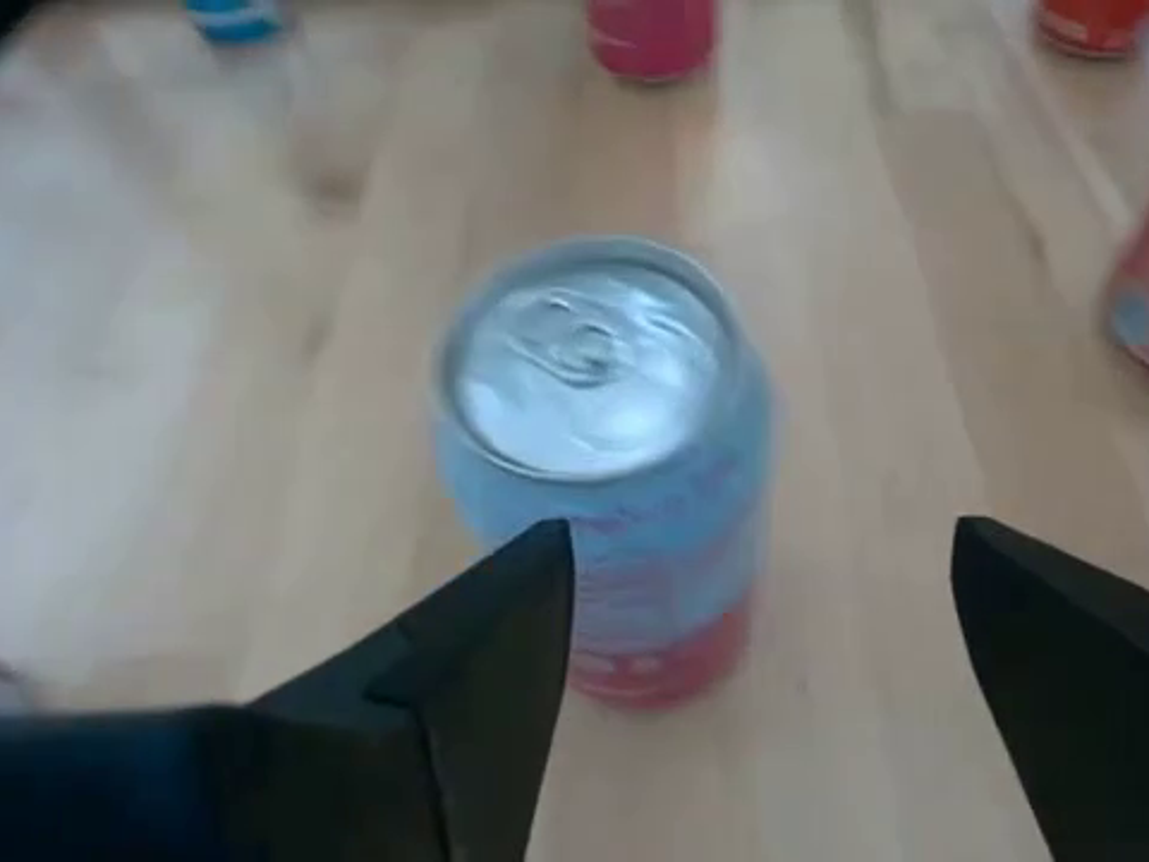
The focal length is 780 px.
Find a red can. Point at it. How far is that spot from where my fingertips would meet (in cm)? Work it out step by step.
Where the fingertips would meet: pixel (757, 565), depth ≈ 10.9 cm
Red can: pixel (654, 39), depth ≈ 36.3 cm
Ahead = object depth - fingertip depth = 36.3 - 10.9 = 25.4 cm
Right of the fingertips ≈ -2.3 cm
Down from the fingertips ≈ -20.2 cm
Total distance = √(ahead² + right² + down²) = √(25.4² + (-2.3)² + (-20.2)²) = 32.5 cm
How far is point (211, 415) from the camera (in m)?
0.282
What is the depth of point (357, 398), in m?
0.284
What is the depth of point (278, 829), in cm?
4.3
